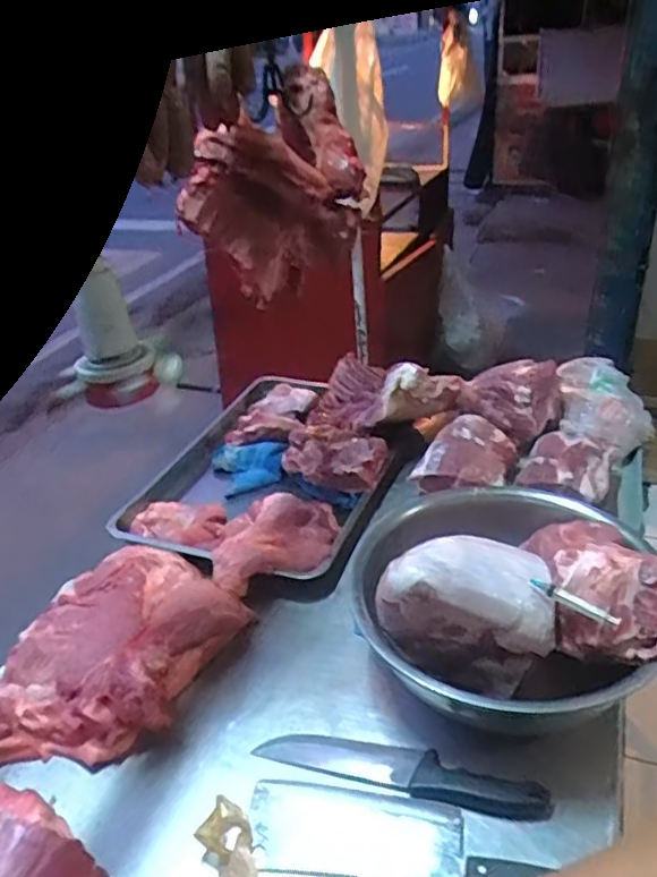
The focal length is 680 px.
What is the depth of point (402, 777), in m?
0.731
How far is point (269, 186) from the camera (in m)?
0.929
